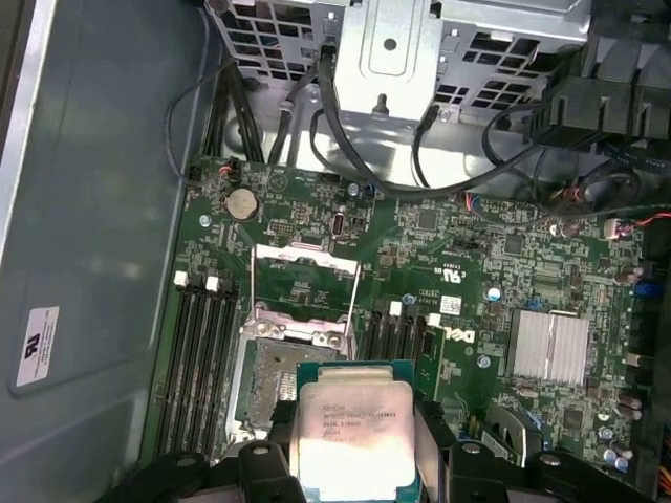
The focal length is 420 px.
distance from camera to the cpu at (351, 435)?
Estimated at 152 millimeters.
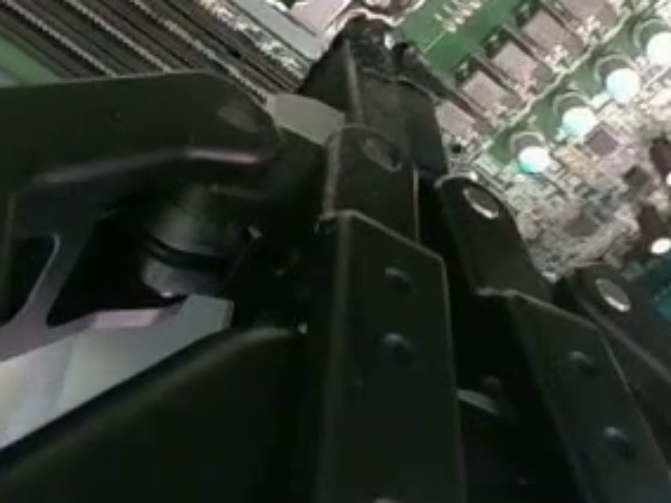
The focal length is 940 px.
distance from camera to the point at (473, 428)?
Estimated at 91 millimeters.
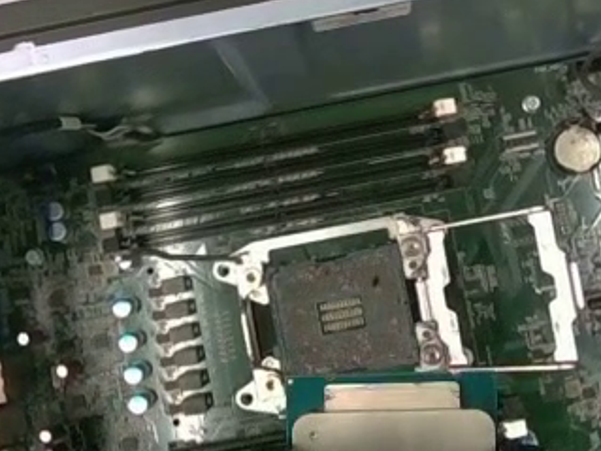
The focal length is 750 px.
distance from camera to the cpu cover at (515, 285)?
Estimated at 319 millimeters.
